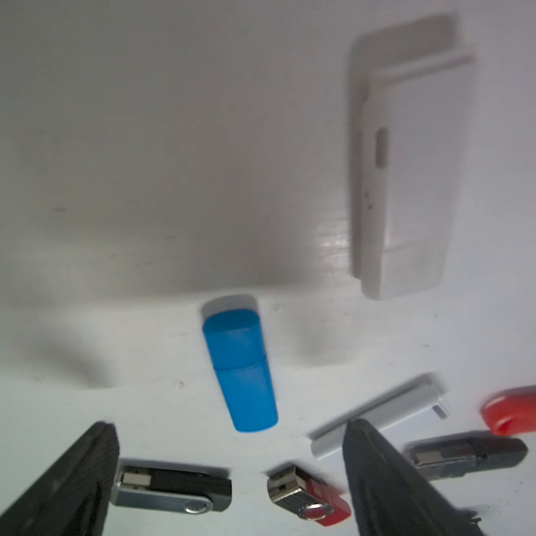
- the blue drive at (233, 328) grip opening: 0.6 in
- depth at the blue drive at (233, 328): 3.4 in
